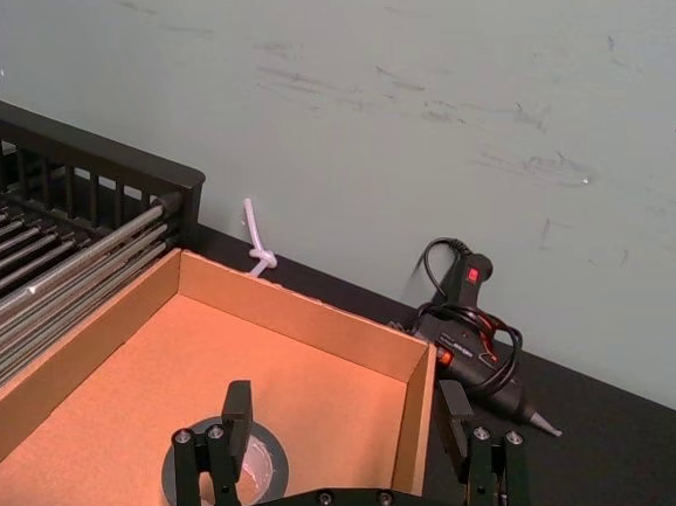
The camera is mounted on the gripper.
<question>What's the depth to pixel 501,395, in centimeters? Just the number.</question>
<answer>31.5</answer>
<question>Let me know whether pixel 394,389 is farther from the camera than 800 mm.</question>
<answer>Nope</answer>
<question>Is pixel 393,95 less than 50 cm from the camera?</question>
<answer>Yep</answer>
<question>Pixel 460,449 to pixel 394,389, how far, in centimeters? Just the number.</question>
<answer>17.1</answer>
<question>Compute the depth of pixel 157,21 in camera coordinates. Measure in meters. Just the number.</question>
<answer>0.385</answer>
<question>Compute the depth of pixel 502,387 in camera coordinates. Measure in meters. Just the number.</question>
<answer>0.309</answer>
